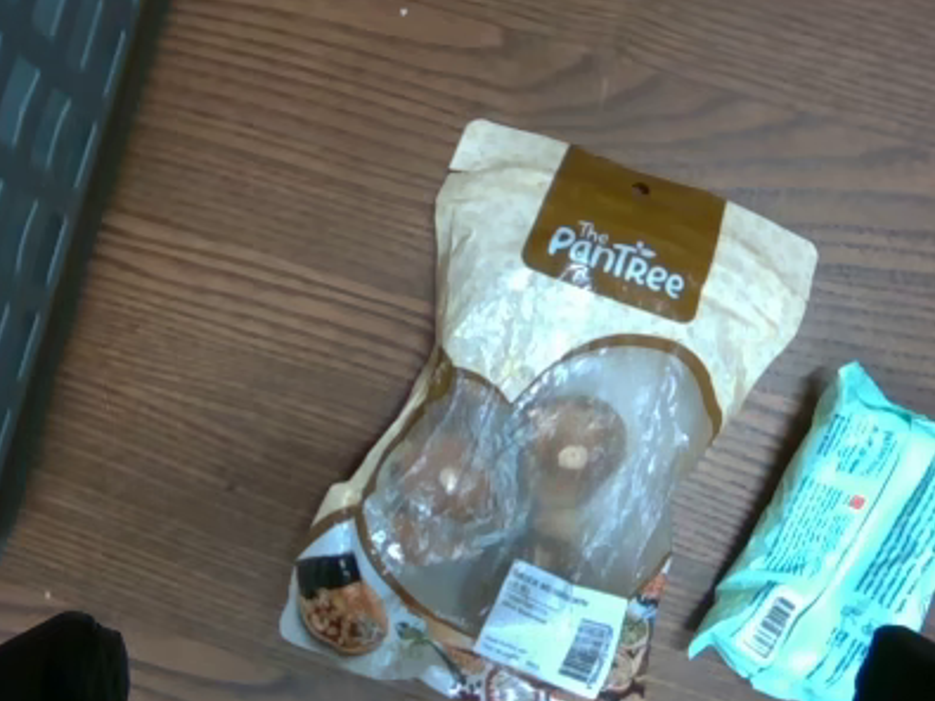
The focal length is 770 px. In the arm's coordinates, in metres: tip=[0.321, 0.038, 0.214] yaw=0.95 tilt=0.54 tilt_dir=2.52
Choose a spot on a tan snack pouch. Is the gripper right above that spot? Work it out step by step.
Tan snack pouch: at (484, 562)
Where the gripper would land: (480, 521)
Offset right in the image ≈ 0.001 m
Offset up in the image ≈ -0.015 m
Image right, in the arm's axes = (cos(yaw), sin(yaw)) = (cos(0.95), sin(0.95)) = (0.582, 0.813)
Image up, in the arm's axes = (-sin(yaw), cos(yaw)) = (-0.813, 0.582)
Move = offset right · image right + offset up · image up = 0.001 · (0.582, 0.813) + (-0.015) · (-0.813, 0.582) = (0.013, -0.008) m
Target = tip + move = (0.321, 0.038) + (0.013, -0.008) = (0.334, 0.030) m
Distance to move = √(0.013² + (-0.008)²) = 0.015 m
Lined up (within 0.02 m)? 0.015 < 0.02, so yes
